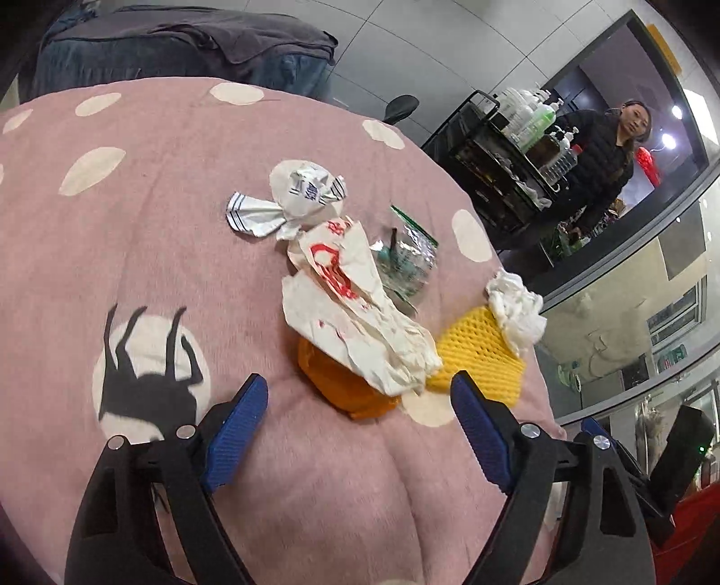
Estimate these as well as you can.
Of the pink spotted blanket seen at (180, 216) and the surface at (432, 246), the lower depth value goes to the pink spotted blanket seen at (180, 216).
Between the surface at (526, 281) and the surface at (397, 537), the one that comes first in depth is the surface at (397, 537).
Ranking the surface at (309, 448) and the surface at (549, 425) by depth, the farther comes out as the surface at (549, 425).
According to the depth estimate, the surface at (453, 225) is 0.282 m from the camera.
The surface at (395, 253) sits 0.221 m from the camera.
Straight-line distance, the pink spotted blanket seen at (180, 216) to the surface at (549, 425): 0.356 m.
